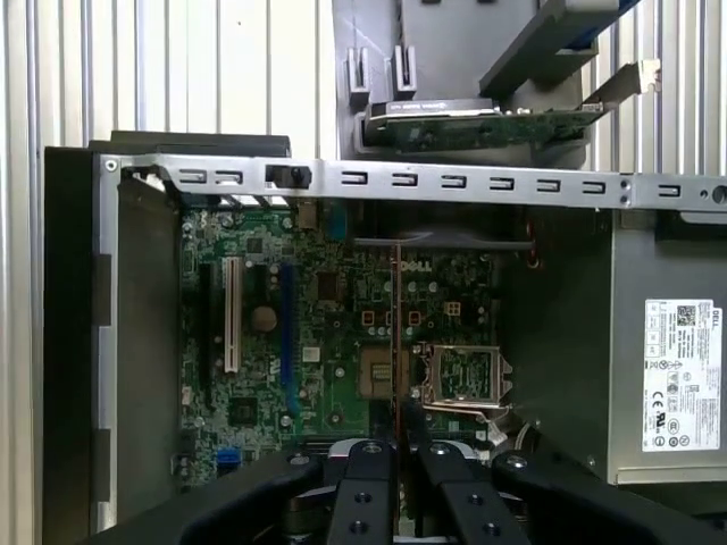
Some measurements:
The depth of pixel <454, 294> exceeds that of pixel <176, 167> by 17.2 cm.
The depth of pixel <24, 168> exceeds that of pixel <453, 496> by 25.3 cm.
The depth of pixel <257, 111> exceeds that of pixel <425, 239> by 14.3 cm.
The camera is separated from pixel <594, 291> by 23.6 cm.
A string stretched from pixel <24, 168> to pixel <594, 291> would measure 41.0 cm.
